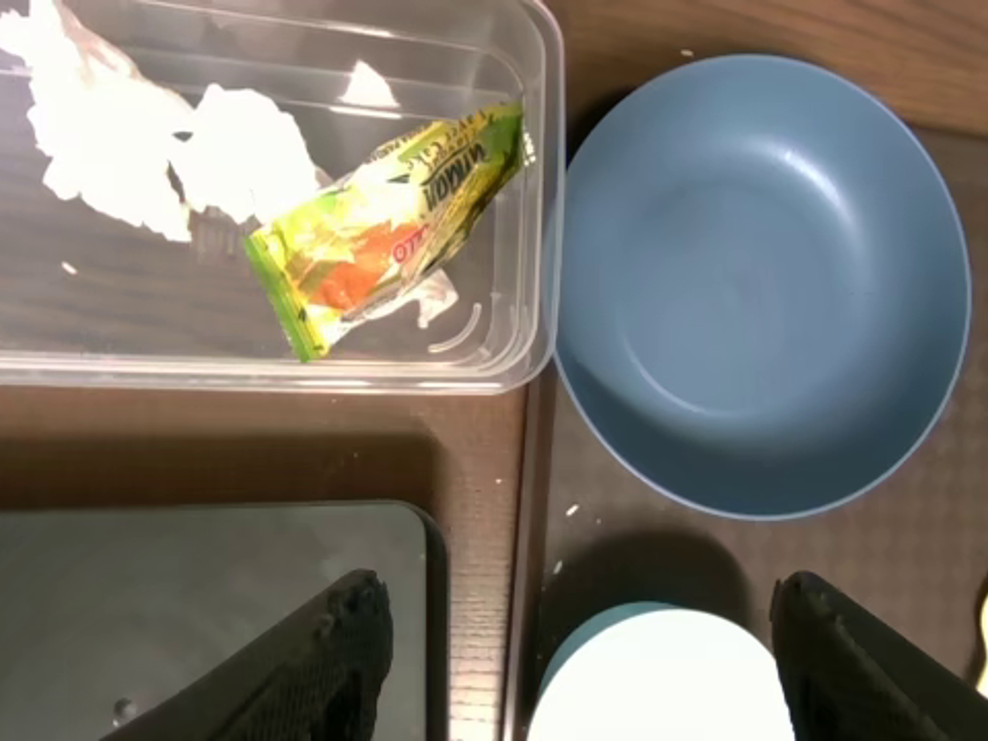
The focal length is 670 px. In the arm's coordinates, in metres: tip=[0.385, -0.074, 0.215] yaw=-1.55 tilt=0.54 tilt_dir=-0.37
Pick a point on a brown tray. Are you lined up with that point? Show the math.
Brown tray: at (966, 515)
Where the gripper would land: (469, 460)
Offset right in the picture ≈ 0.270 m
Offset up in the picture ≈ -0.033 m
Picture right, in the arm's axes = (cos(yaw), sin(yaw)) = (cos(-1.55), sin(-1.55)) = (0.021, -1.000)
Picture up, in the arm's axes = (-sin(yaw), cos(yaw)) = (1.000, 0.021)
Move = offset right × picture right + offset up × picture up = 0.270 × (0.021, -1.000) + (-0.033) × (1.000, 0.021) = (-0.027, -0.271) m
New position = tip + move = (0.385, -0.074) + (-0.027, -0.271) = (0.358, -0.345) m
Distance to move = √((-0.027)² + (-0.271)²) = 0.272 m
Lined up (within 0.02 m)? 0.272 ≥ 0.02, so no
